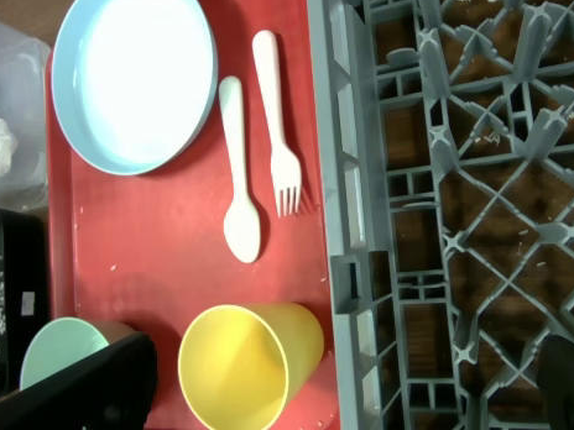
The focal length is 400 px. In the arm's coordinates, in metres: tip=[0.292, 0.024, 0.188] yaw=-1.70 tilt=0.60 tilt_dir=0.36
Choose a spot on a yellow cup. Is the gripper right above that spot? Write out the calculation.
Yellow cup: pixel (249, 363)
Spot straight below the gripper: (430, 282)
Offset right in the image ≈ -0.133 m
Offset up in the image ≈ -0.065 m
Image right, in the arm's axes = (cos(yaw), sin(yaw)) = (cos(-1.70), sin(-1.70)) = (-0.129, -0.992)
Image up, in the arm's axes = (-sin(yaw), cos(yaw)) = (0.992, -0.129)
Move = offset right × image right + offset up × image up = -0.133 × (-0.129, -0.992) + (-0.065) × (0.992, -0.129) = (-0.047, 0.140) m
Goal = tip + move = (0.292, 0.024) + (-0.047, 0.140) = (0.245, 0.164) m
Distance to move = √((-0.047)² + 0.140²) = 0.148 m
Lined up (within 0.02 m)? 0.148 ≥ 0.02, so no
